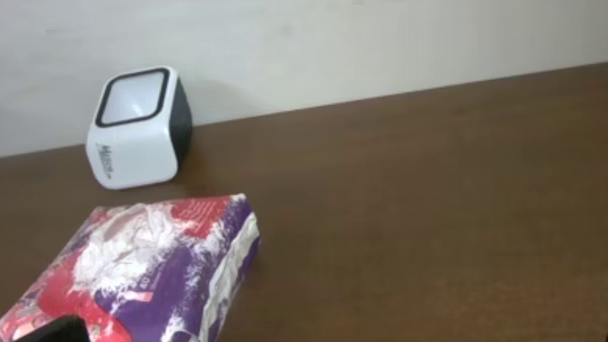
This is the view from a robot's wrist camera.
Input: depth from camera for the spot at 10,192
Round it.
Output: 24 inches
Input: What's the depth to the spot at 169,86? Round it.
Output: 22 inches
Input: So how far away from us is the spot at 464,106 in this picture? Round it.
Output: 21 inches
Input: Distance between the spot at 450,175 and the spot at 533,147 please
Round it.
Output: 3 inches
Input: Taking depth into account, what's the distance between the spot at 75,308 and the spot at 169,86? Round it.
Output: 12 inches
